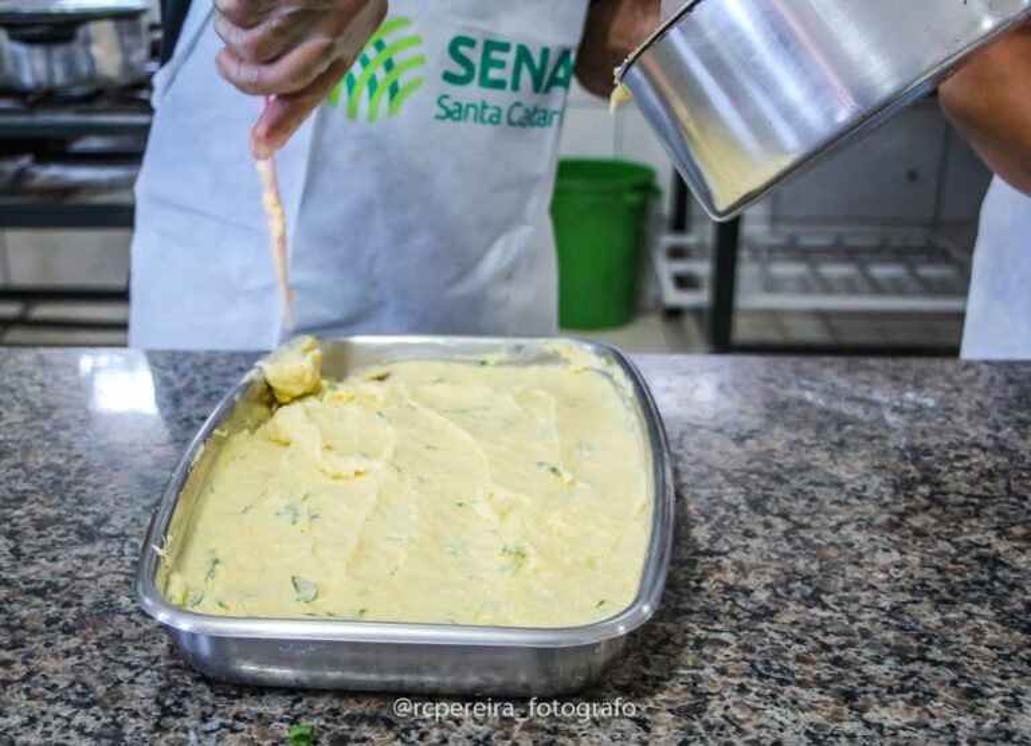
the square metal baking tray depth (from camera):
815 mm
